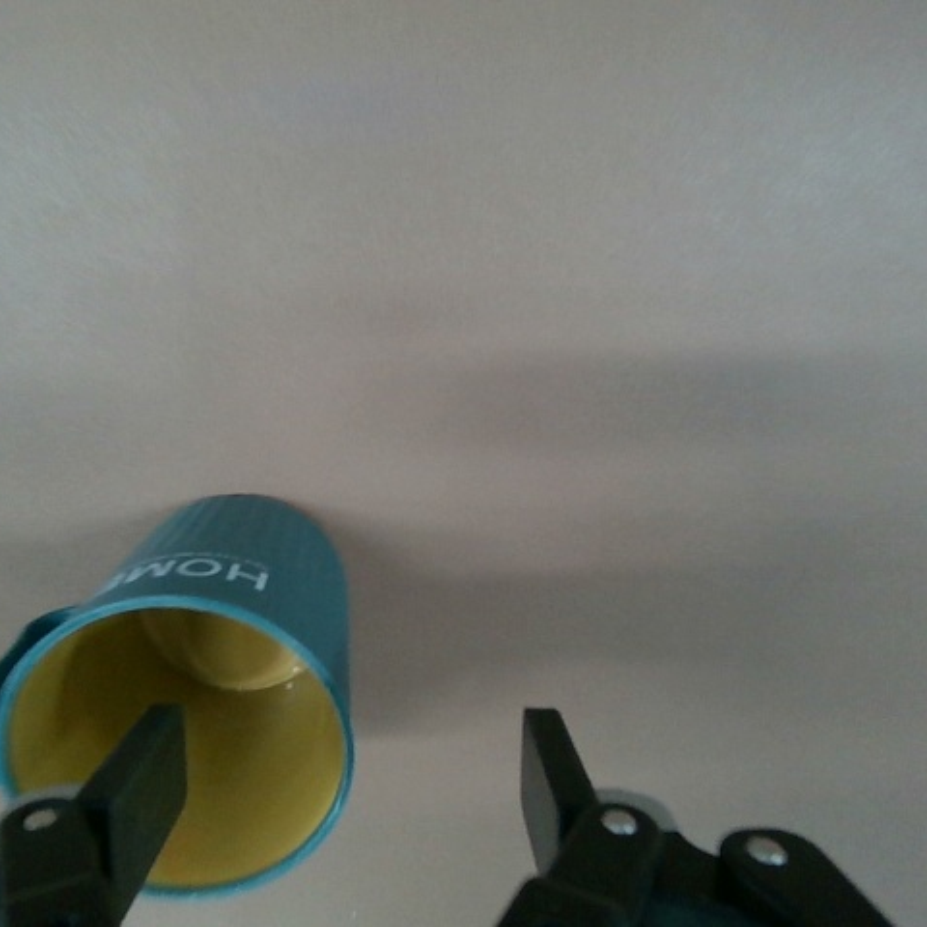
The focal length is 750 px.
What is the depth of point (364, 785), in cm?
28.9
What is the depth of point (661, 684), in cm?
28.3
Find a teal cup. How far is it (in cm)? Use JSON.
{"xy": [49, 705], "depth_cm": 19.8}
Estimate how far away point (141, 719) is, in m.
0.14
